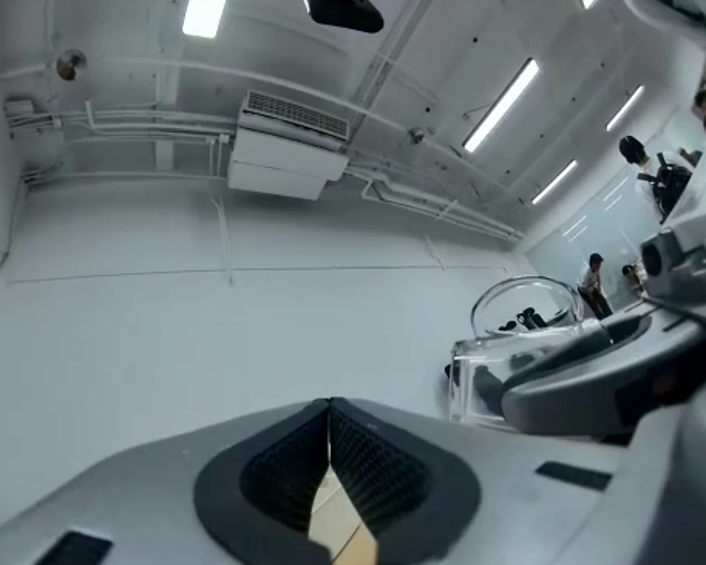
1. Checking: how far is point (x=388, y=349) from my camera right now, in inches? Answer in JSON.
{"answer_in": 71.4}
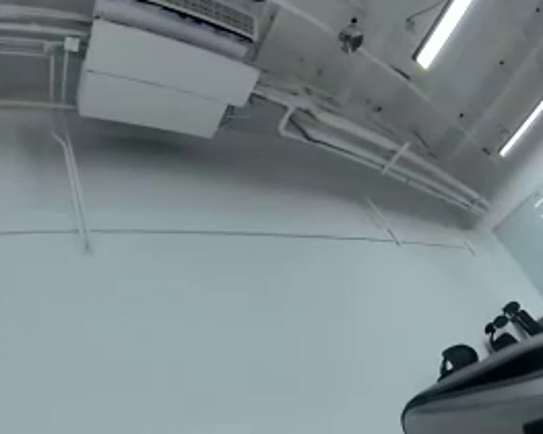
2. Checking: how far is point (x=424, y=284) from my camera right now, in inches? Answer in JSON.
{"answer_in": 96.3}
